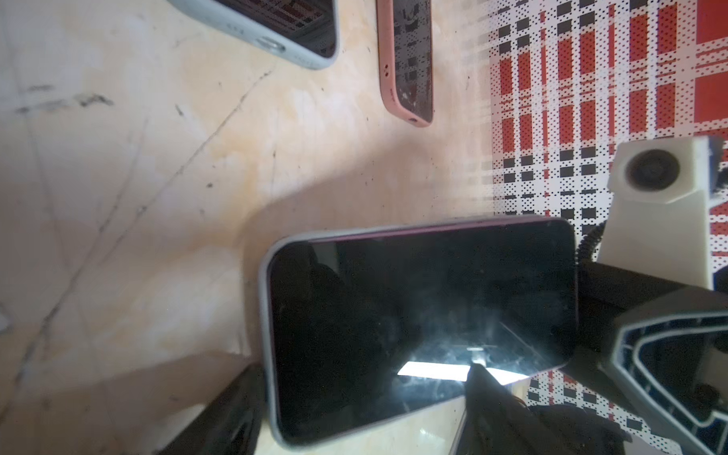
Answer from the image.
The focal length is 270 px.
What's the range from the camera to the spot at pixel [457, 305]?
[1] 11.9 cm
[2] 2.8 cm
[3] 5.8 cm
[4] 24.3 cm
Answer: [1]
Distance of the dark-screened phone near [411, 322] from camera < 27 cm?
[1] No
[2] Yes
Answer: [2]
Using depth, how far is the dark-screened phone near [411, 322] from the spot at pixel [437, 235]?
[1] 6.0 cm
[2] 3.5 cm
Answer: [2]
Tell me the distance from the camera to the spot at pixel [113, 239].
[1] 6.6 cm
[2] 3.5 cm
Answer: [1]
Find the distance between the spot at pixel [647, 244] and the spot at pixel [399, 261].
[1] 15.1 cm
[2] 8.5 cm
Answer: [1]
